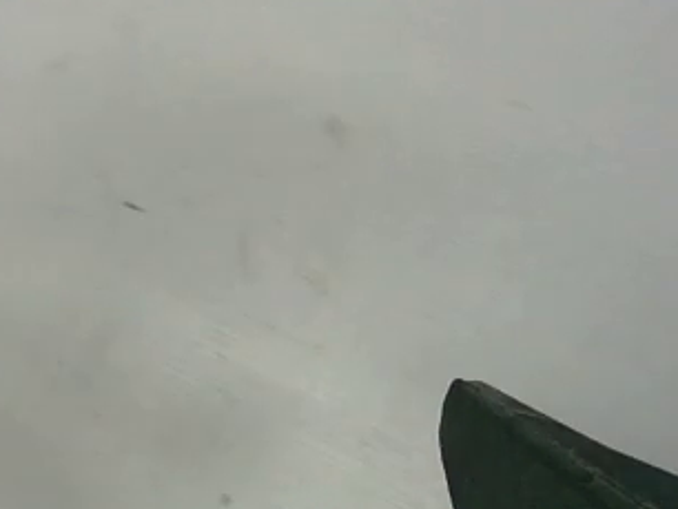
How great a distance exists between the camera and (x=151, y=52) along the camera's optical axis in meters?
0.563

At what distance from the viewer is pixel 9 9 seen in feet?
1.941

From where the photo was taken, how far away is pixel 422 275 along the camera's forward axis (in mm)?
484

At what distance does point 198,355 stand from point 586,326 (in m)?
0.202

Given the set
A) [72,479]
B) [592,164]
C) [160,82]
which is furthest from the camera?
[160,82]

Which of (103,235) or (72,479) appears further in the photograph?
(103,235)

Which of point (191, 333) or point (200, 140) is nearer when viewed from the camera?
point (191, 333)

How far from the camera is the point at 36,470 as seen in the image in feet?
1.512

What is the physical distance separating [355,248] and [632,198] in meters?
0.146

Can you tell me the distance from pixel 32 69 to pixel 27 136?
52 mm

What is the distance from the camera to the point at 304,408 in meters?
0.461

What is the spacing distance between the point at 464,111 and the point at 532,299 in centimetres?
11.9

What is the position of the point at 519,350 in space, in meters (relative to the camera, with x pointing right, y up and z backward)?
(0.090, -0.050, -0.463)

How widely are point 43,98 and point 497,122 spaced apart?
28.7 centimetres

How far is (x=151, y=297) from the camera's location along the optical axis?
49.5 centimetres

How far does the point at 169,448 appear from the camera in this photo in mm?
459

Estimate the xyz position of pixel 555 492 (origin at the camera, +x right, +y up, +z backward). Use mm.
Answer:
(25, -29, -108)

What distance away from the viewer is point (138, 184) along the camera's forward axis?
0.525m

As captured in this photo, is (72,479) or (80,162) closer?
(72,479)

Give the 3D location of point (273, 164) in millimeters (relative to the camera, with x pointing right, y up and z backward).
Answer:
(-40, 53, -521)

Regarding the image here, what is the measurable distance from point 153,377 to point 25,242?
0.126 m

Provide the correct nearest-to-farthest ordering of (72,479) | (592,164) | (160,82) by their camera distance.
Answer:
(72,479) → (592,164) → (160,82)

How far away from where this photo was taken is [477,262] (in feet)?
1.589
